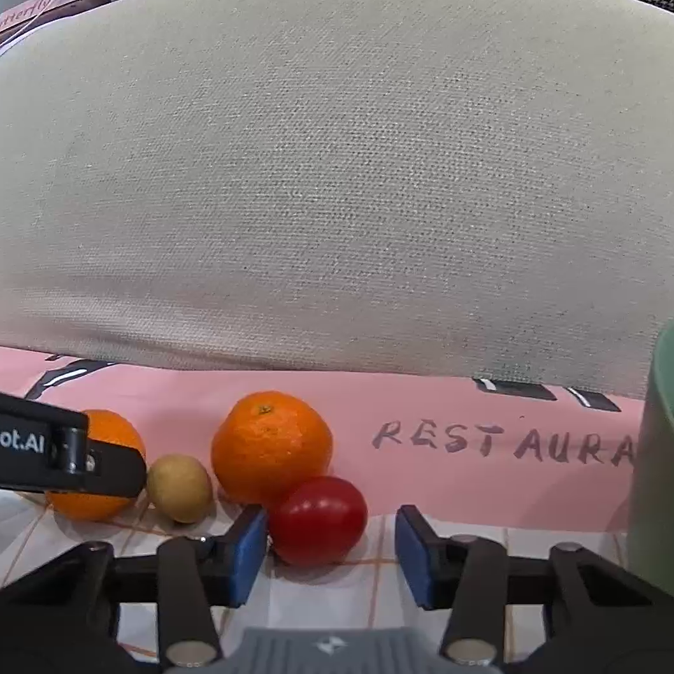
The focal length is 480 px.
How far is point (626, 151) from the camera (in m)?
0.21
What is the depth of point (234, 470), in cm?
17.3
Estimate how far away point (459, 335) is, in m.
0.27
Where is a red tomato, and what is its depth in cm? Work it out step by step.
Position in the image: (318, 519)
Opposite edges: (310, 478), (326, 565)
Apparent span = sqrt((326 - 310)^2 + (565 - 478)^2) = 88 px
True span ≈ 3.1 cm
Depth = focal length * true span / apparent span = 480 * 3.1 / 88 = 16.9 cm
